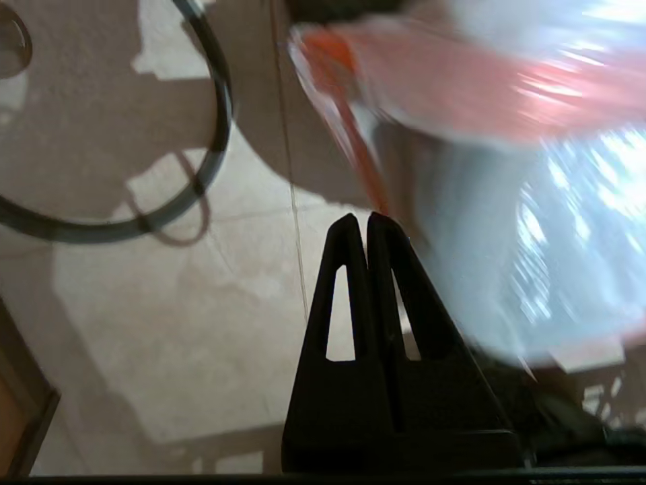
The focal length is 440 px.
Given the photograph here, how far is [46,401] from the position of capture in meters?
0.47

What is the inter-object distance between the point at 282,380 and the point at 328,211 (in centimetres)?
22.9

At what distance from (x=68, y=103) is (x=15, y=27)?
0.06 m

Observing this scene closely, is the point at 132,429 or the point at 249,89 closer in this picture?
the point at 249,89

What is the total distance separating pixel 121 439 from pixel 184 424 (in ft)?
0.25

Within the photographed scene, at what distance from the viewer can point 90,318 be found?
1.493 feet

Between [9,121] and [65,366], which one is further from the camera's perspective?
[65,366]

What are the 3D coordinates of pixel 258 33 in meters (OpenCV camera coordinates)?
(-0.055, -0.179, 0.379)

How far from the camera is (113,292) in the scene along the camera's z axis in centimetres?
44.9

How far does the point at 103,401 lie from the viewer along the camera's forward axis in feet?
1.65

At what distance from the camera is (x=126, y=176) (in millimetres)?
403

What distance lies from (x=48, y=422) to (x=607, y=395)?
2.643 ft

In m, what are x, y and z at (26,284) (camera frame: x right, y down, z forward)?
(-0.288, 0.041, 0.425)

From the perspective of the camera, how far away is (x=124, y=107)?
37.9 centimetres

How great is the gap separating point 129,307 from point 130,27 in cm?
26.7

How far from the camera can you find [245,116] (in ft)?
1.33

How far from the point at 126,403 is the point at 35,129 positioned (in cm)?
31.7

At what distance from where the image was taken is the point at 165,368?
0.50 m

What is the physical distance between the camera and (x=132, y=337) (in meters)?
0.48

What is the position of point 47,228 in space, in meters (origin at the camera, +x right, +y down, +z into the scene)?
(-0.254, -0.013, 0.405)

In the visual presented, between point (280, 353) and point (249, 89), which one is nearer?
point (249, 89)
